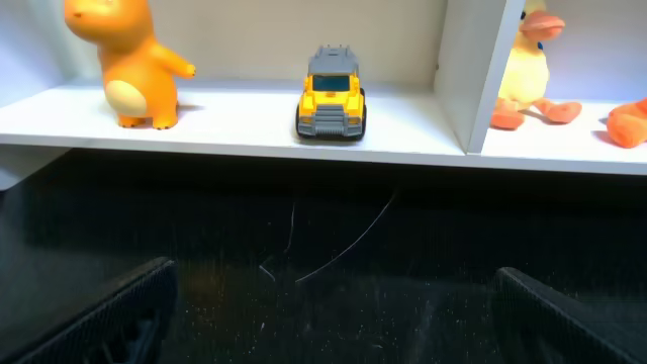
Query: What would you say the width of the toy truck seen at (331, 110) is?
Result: Just about 0.052 meters.
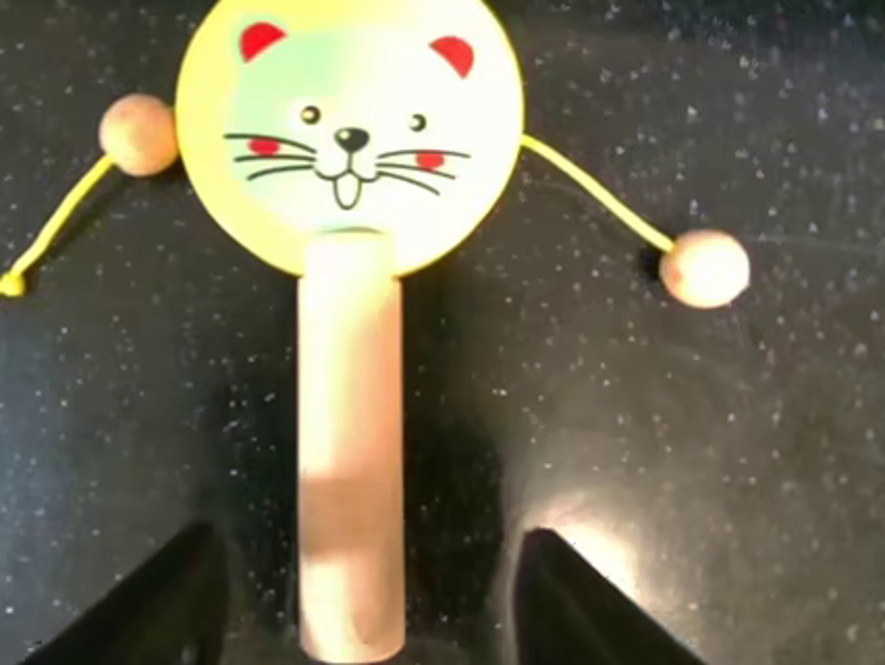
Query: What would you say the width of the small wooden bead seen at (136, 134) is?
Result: Just about 0.010 meters.
